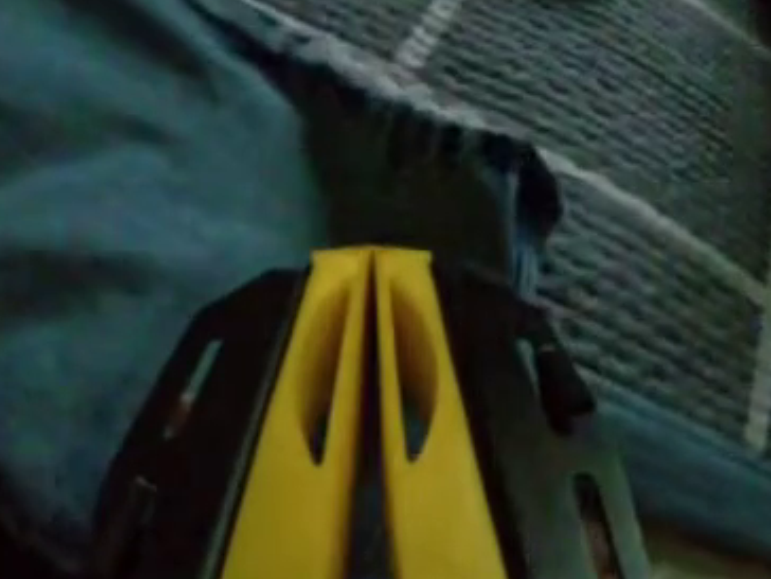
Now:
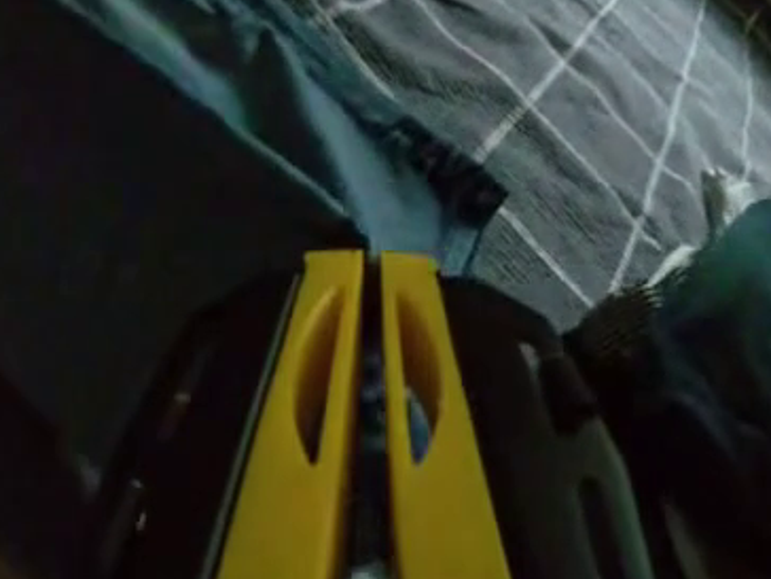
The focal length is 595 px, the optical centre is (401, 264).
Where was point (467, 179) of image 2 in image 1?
out of view
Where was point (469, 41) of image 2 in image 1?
out of view
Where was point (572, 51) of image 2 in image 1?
out of view
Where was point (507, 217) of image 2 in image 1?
out of view
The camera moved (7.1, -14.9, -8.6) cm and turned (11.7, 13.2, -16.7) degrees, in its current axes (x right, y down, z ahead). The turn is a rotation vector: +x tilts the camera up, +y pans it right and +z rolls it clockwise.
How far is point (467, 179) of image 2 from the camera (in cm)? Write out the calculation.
Same point in image 1: out of view, so can't triangulate
Depth by eye ≈ 56.0 cm
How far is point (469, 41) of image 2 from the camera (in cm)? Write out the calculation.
Same point in image 1: out of view, so can't triangulate
Depth by eye ≈ 72.8 cm
